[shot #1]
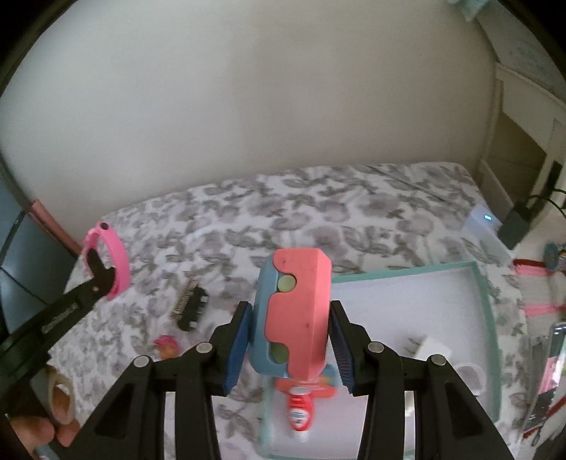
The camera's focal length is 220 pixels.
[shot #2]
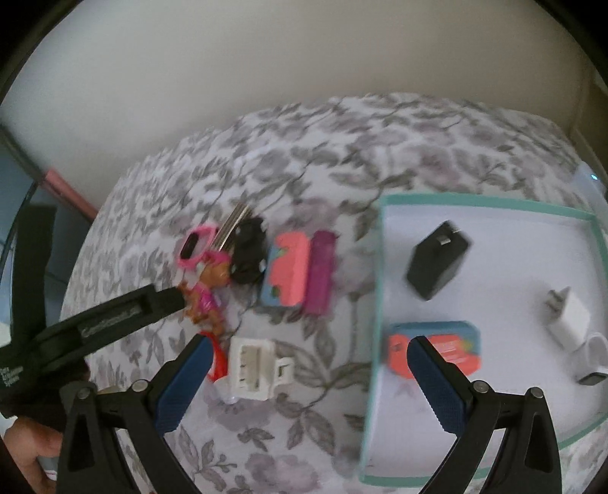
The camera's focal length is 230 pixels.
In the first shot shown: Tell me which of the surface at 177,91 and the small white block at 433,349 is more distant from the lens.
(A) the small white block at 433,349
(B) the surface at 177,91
B
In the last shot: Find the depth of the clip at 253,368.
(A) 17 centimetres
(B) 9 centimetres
A
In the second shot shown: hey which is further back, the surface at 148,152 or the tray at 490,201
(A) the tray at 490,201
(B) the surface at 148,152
B
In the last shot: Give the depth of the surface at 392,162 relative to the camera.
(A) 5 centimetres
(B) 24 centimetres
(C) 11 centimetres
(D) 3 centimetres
B
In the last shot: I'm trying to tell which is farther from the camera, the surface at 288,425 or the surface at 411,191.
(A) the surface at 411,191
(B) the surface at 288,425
A
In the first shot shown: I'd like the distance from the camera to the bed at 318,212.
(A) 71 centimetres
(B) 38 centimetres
B
